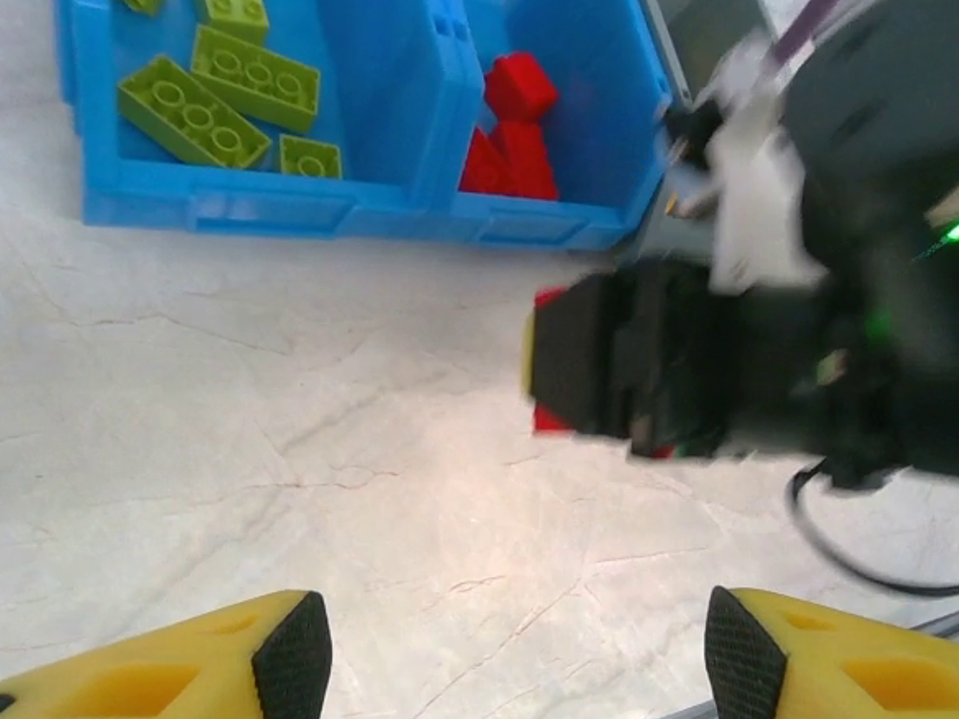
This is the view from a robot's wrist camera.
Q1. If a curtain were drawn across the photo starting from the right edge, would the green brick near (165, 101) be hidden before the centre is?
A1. No.

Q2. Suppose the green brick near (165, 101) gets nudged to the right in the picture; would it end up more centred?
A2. Yes.

